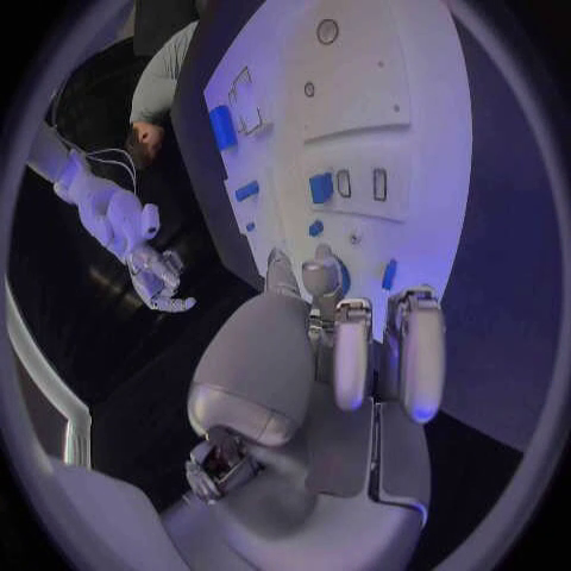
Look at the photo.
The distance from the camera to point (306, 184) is 7.0 inches.
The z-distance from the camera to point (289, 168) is 7.1 inches.
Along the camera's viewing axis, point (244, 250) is 15.4 inches out.
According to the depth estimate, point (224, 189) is 12.5 inches from the camera.
